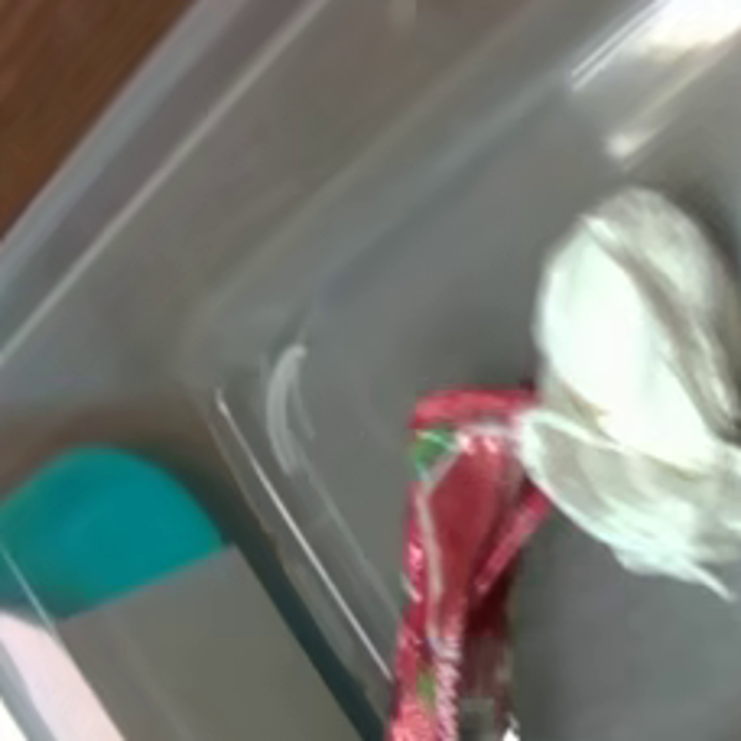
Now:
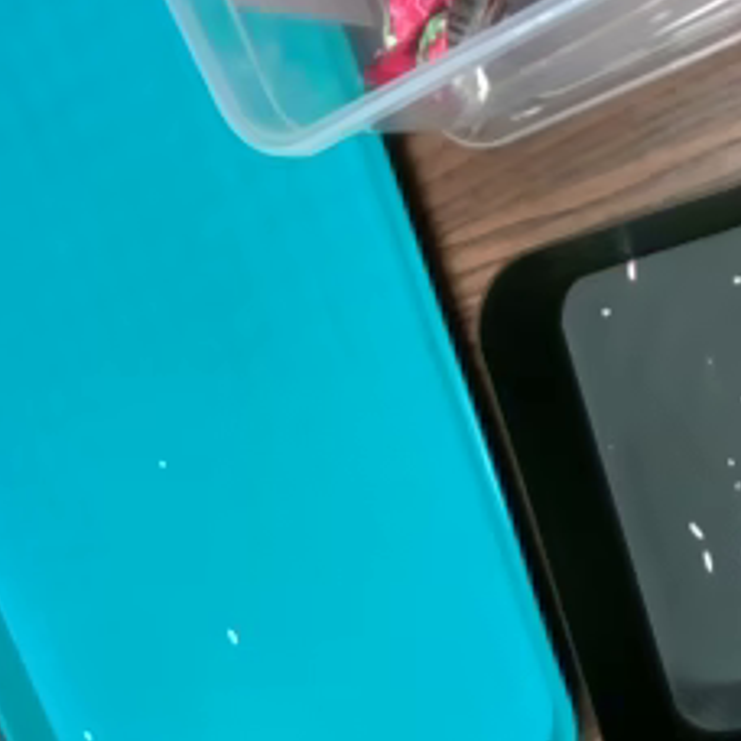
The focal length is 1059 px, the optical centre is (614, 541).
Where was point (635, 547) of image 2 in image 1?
out of view
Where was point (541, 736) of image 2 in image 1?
out of view
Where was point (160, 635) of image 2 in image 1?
out of view
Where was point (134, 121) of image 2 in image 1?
out of view
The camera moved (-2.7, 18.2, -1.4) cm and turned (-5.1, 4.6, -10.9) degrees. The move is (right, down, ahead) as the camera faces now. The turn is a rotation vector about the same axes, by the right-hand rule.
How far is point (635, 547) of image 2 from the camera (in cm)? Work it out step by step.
Match in image 1: out of view, so can't triangulate
Depth ≈ 36.9 cm
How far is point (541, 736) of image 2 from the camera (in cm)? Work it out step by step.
Match in image 1: out of view, so can't triangulate
Depth ≈ 40.8 cm
